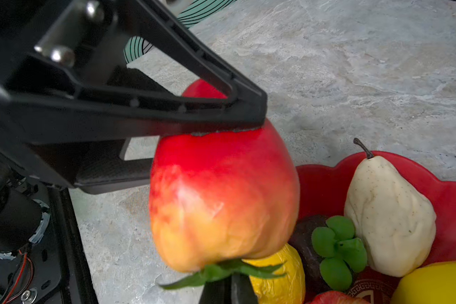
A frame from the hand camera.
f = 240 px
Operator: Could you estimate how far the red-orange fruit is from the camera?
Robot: 7.4 centimetres
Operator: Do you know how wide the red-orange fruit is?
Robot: 5.3 centimetres
